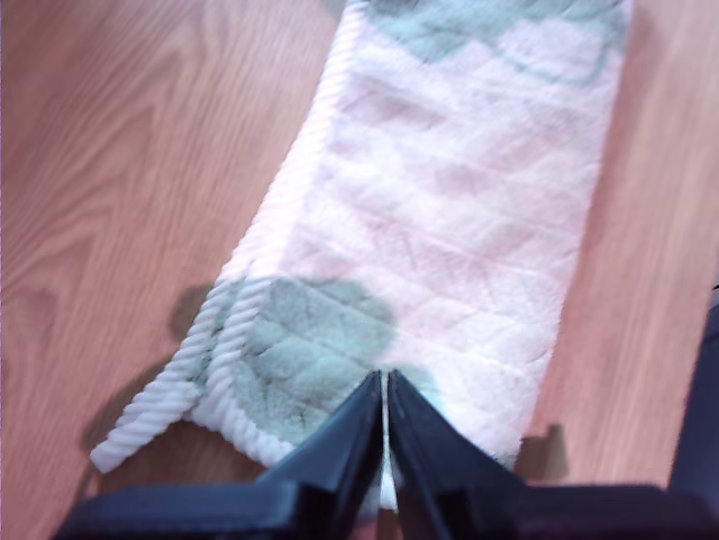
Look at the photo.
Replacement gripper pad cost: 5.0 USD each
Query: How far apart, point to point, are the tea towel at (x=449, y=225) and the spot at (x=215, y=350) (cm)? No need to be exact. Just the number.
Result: 12
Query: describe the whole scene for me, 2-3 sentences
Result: A pale quilted cloth with white ribbed edging lies on a reddish-brown wood-grain surface. Two dark gripper fingers reach in from the bottom of the view, over the near end of the cloth. There's also something dark at the right edge, but it's mostly cut off.
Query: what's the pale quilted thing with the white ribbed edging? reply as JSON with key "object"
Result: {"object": "folded cloth, looks like a towel or quilted mat"}
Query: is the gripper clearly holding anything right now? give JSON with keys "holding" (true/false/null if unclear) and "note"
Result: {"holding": null, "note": "The fingertips are close together over the near end of the cloth, but it's not clear whether they're gripping it."}
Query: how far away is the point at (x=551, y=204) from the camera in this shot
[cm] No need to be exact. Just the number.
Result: 23
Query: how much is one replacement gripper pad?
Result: One replacement gripper pad costs 5.0 USD.
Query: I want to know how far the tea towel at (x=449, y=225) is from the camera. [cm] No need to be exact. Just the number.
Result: 23
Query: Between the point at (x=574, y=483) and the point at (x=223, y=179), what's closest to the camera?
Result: point at (x=574, y=483)
